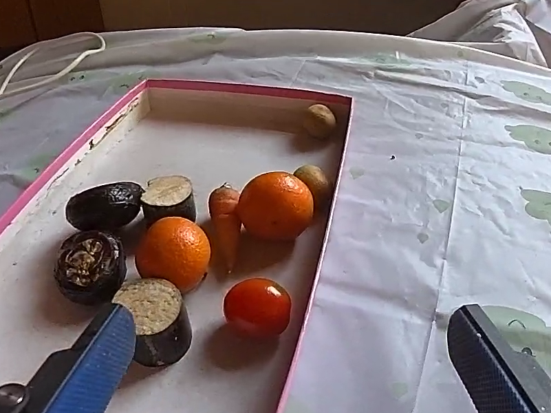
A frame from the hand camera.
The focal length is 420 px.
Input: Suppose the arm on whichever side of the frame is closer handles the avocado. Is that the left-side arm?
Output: Yes
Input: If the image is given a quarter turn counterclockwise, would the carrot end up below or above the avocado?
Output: Above
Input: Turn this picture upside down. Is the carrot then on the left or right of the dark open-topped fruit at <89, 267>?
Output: Left
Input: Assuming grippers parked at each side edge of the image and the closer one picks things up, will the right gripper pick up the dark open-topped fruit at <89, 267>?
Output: No
